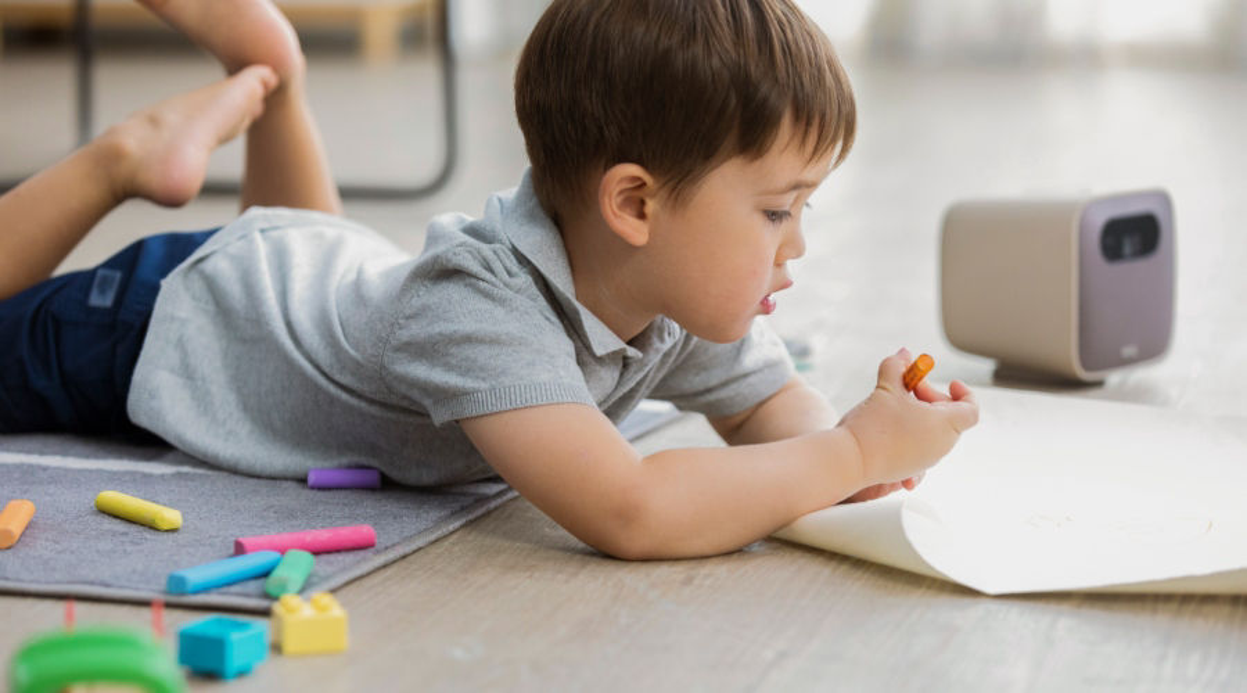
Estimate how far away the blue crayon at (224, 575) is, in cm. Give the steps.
Opposite edges: (165, 588), (281, 558)
True span ≈ 6.1 cm
Apparent span = sqrt((281 - 165)^2 + (588 - 558)^2) = 120 px
Focal length ≈ 2960 px
Depth = focal length * true span / apparent span = 2960 * 6.1 / 120 = 150.5 cm
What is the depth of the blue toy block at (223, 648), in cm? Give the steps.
Opposite edges: (177, 646), (270, 646)
True span ≈ 4.4 cm
Apparent span = 270 - 177 = 93 px
Depth = focal length * true span / apparent span = 2960 * 4.4 / 93 = 140.0 cm
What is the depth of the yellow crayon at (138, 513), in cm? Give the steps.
Opposite edges: (94, 498), (182, 524)
True span ≈ 4.9 cm
Apparent span = sqrt((182 - 94)^2 + (524 - 498)^2) = 92 px
Depth = focal length * true span / apparent span = 2960 * 4.9 / 92 = 157.7 cm
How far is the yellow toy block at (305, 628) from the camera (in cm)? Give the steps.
Opposite edges: (271, 624), (348, 624)
True span ≈ 3.7 cm
Apparent span = 348 - 271 = 77 px
Depth = focal length * true span / apparent span = 2960 * 3.7 / 77 = 142.2 cm
